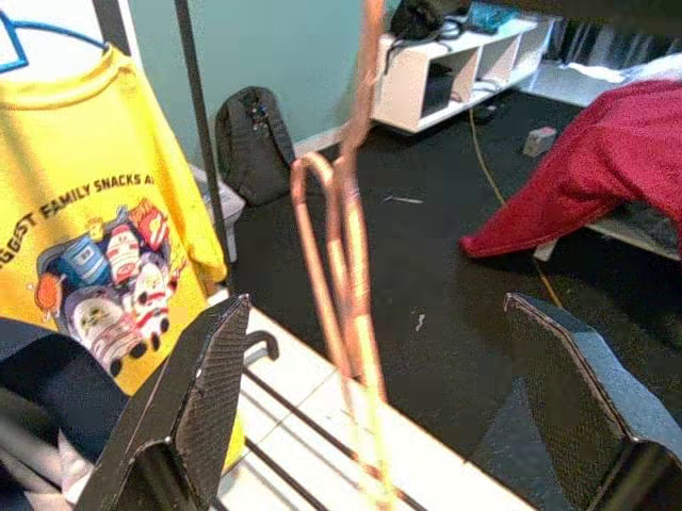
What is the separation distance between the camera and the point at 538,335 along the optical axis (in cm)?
9.5

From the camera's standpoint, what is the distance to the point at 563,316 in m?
0.10

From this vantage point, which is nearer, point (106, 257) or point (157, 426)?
point (157, 426)

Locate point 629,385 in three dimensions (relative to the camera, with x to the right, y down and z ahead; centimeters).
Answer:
(5.1, 2.4, 7.7)

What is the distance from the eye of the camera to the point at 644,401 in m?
0.07

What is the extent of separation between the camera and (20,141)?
1.280 ft

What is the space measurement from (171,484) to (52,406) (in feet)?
0.97

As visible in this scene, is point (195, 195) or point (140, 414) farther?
point (195, 195)

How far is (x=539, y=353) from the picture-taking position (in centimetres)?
9.4

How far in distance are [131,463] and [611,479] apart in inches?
2.98

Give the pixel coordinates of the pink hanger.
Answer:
(346, 245)

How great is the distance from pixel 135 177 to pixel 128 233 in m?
0.07

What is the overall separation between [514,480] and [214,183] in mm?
805

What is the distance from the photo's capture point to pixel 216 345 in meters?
0.09

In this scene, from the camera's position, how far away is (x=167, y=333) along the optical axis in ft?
1.87

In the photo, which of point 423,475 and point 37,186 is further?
point 423,475

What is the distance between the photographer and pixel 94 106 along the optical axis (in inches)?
17.40

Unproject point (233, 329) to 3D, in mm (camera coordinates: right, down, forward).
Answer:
(-25, 19, 100)
